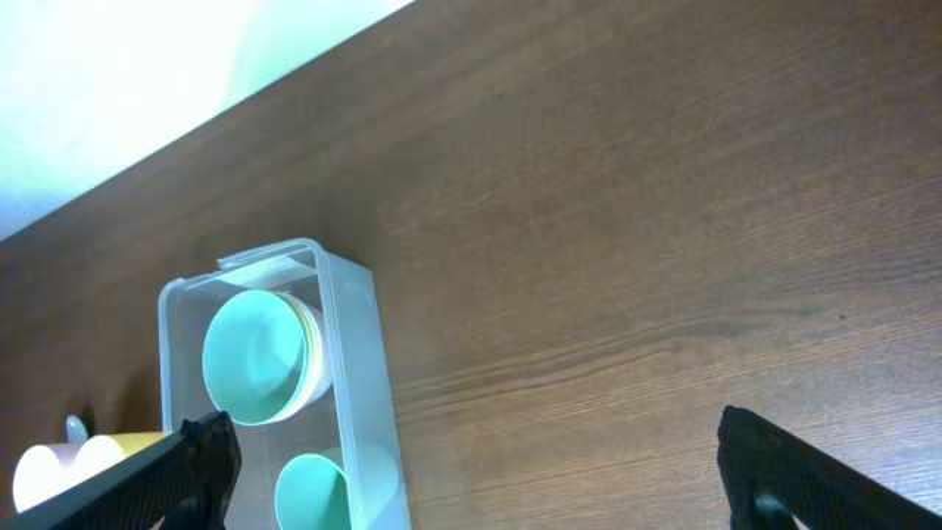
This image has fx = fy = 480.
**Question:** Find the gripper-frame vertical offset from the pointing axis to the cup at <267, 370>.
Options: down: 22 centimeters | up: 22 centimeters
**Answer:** down: 22 centimeters

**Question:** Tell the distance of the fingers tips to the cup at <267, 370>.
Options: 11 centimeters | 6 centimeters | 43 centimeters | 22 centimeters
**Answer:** 43 centimeters

